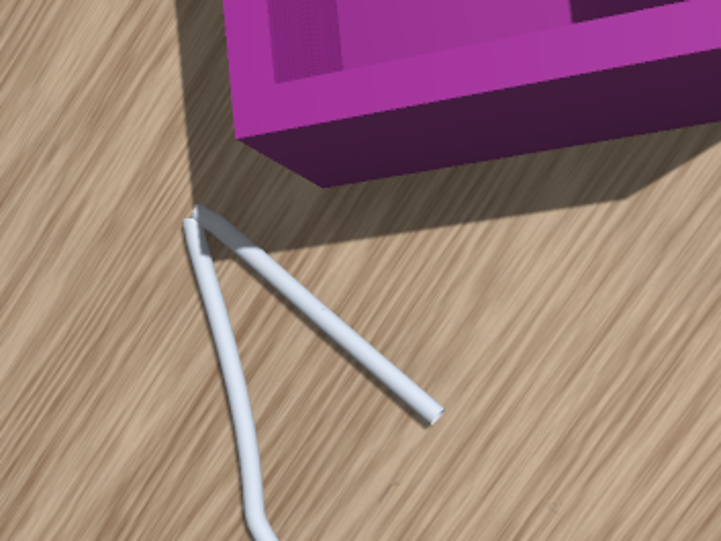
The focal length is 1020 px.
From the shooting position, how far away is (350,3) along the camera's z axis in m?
0.197

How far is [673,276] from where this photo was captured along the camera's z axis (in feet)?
0.578

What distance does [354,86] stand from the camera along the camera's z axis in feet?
0.508

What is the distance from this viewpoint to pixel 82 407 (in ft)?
0.683

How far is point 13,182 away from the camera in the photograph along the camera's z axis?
0.718ft

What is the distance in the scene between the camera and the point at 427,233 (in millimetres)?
190

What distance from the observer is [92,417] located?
207 millimetres
